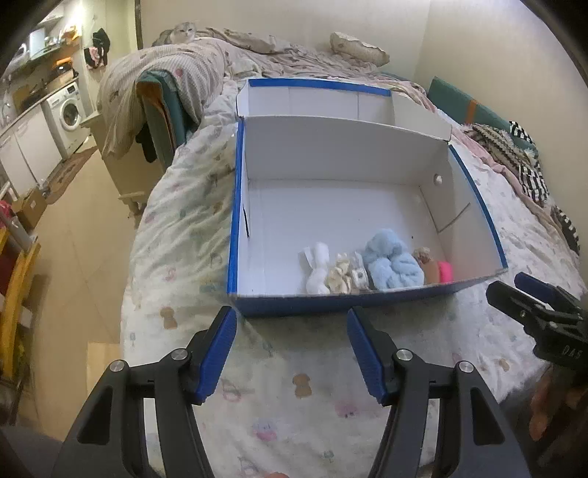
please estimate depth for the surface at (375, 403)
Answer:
202 mm
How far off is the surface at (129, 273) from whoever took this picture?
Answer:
290 mm
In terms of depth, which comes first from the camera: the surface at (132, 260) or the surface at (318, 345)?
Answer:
the surface at (318, 345)
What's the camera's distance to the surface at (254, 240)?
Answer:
313 mm
